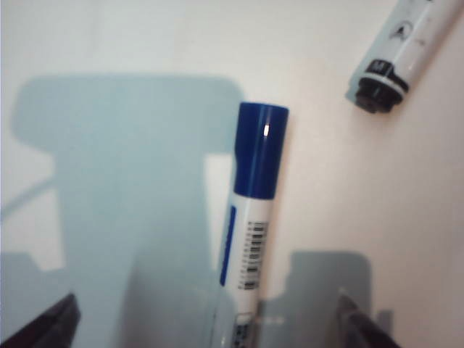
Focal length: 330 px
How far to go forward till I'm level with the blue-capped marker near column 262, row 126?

Roughly 3.6 cm.

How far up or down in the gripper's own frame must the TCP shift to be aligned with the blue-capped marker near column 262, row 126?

Up: 4.2 cm.

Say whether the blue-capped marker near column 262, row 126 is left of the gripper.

no

